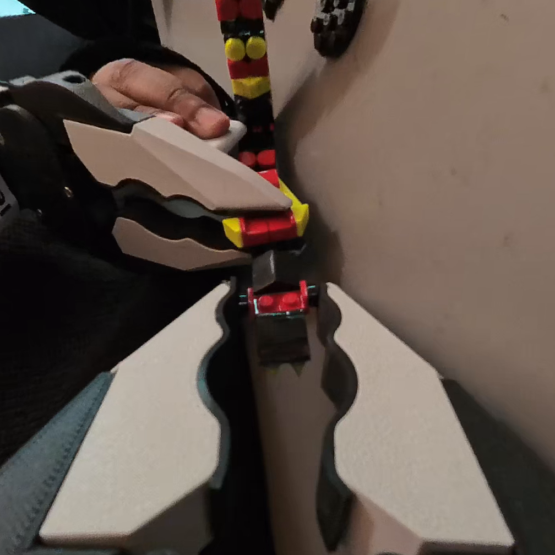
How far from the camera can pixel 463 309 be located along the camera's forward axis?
0.348 feet

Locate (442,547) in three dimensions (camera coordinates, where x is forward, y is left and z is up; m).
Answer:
(0.059, -0.023, -0.038)

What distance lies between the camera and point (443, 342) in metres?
0.11

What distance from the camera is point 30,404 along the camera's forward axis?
23.8cm

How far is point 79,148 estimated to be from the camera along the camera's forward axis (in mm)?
195

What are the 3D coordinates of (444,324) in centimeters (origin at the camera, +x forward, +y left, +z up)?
(11.2, -4.2, -1.3)

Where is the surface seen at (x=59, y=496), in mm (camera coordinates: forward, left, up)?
(65, 34, -34)

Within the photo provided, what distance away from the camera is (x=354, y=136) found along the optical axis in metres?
0.15

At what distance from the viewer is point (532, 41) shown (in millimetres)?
93

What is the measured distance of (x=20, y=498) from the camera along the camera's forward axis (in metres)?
0.07

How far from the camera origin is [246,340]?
0.888 feet

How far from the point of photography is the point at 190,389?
87 mm
